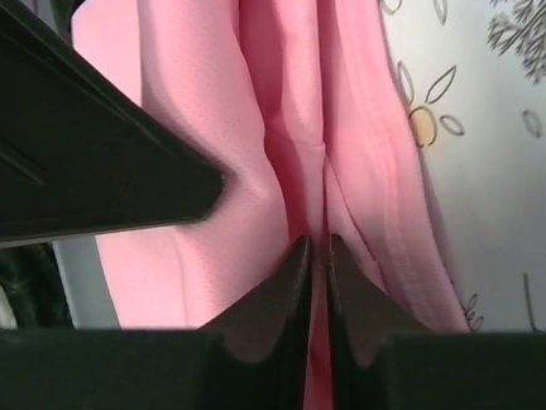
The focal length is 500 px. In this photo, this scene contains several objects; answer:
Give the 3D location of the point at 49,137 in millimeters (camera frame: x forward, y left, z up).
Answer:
(104, 45, 14)

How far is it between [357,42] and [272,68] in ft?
0.096

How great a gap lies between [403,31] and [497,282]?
6.2 cm

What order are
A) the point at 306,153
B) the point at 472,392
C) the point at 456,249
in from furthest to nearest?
the point at 306,153 > the point at 456,249 > the point at 472,392

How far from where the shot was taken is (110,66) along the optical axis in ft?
0.712

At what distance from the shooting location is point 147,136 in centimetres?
11.2

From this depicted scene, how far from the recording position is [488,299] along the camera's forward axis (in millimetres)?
109

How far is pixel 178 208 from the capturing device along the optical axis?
0.113 meters

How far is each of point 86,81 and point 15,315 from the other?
3.523 feet

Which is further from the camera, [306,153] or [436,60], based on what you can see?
[306,153]

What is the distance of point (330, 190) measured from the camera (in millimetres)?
141

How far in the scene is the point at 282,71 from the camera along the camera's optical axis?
0.453ft

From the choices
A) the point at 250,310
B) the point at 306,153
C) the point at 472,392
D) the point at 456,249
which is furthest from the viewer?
the point at 306,153

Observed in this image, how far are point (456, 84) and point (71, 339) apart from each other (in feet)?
0.307

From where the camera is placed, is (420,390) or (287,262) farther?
(287,262)

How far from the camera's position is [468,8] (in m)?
0.097

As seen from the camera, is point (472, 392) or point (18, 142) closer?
point (472, 392)

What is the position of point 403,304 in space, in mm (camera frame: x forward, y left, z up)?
(128, -34, -26)

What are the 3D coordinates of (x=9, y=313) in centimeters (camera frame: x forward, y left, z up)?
(104.0, 51.7, -21.2)

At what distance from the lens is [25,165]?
3.98 inches

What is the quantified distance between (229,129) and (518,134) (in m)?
0.066

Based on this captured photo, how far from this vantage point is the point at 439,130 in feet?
0.363
